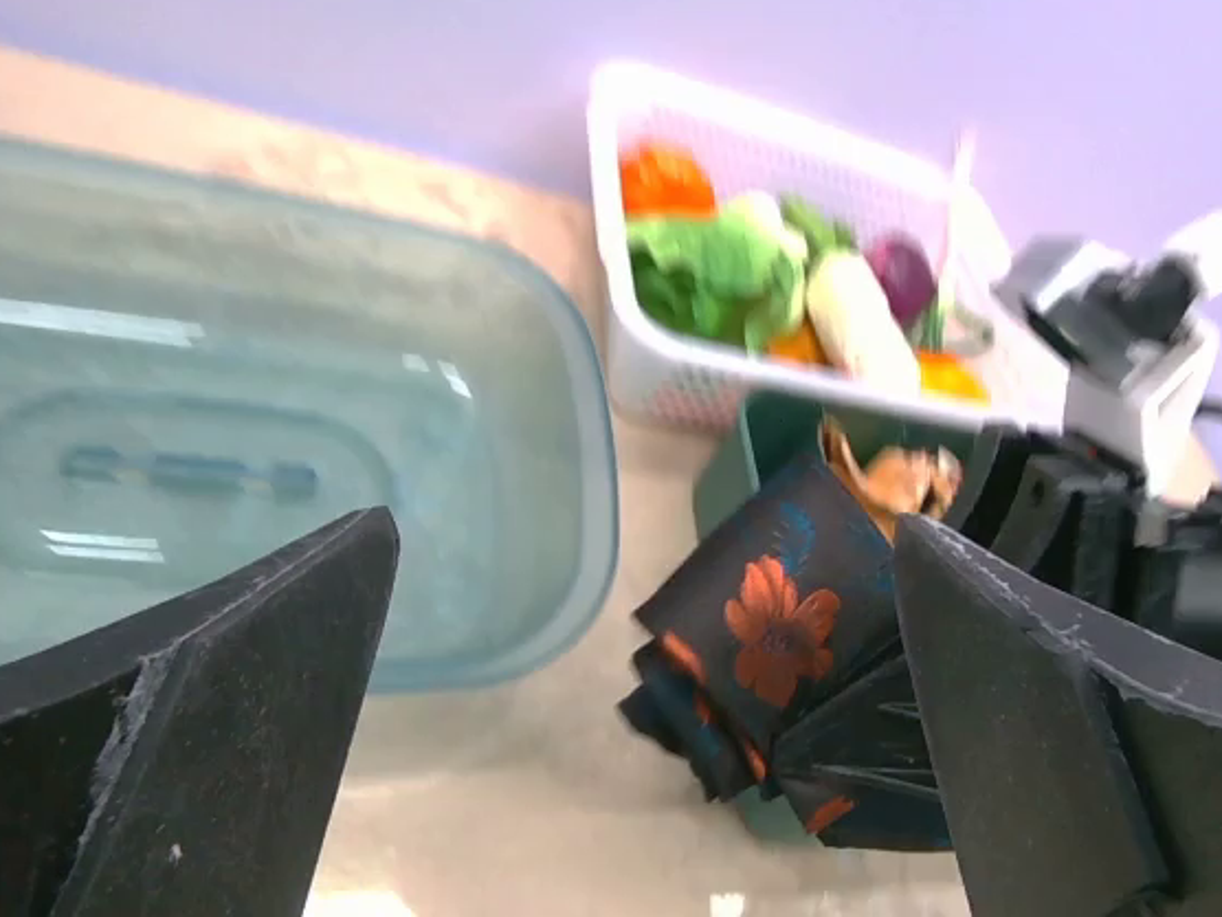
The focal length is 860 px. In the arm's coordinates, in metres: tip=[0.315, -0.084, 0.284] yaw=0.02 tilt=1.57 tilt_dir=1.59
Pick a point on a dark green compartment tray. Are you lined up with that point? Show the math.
Dark green compartment tray: at (774, 427)
Spot straight below the gripper: (387, 883)
Offset right in the image ≈ 0.163 m
Offset up in the image ≈ 0.242 m
Image right, in the arm's axes = (cos(yaw), sin(yaw)) = (cos(0.02), sin(0.02)) = (1.000, 0.020)
Image up, in the arm's axes = (-sin(yaw), cos(yaw)) = (-0.020, 1.000)
Move = offset right × image right + offset up × image up = 0.163 × (1.000, 0.020) + 0.242 × (-0.020, 1.000) = (0.158, 0.245) m
Target = tip + move = (0.315, -0.084) + (0.158, 0.245) = (0.473, 0.161) m
Length of the move = √(0.158² + 0.245²) = 0.292 m
Lined up (within 0.02 m)? 0.292 ≥ 0.02, so no
